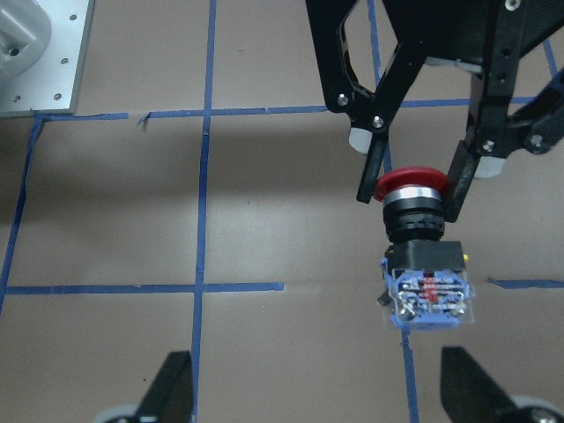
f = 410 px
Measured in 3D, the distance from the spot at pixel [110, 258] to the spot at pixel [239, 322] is 18.3 centimetres.
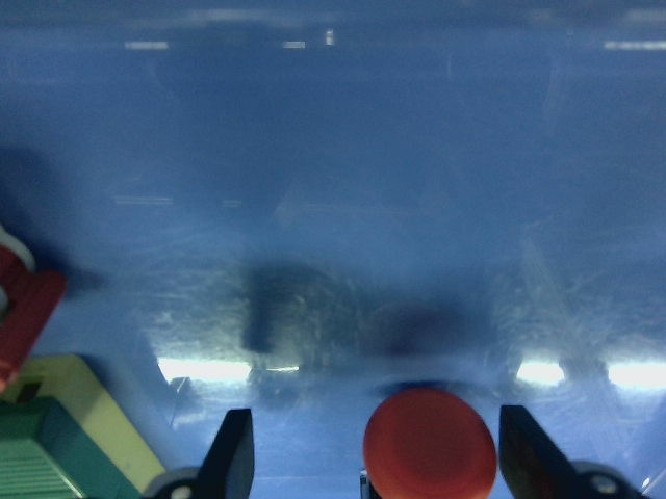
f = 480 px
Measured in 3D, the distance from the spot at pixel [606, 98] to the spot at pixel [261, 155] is 7.1 centimetres.
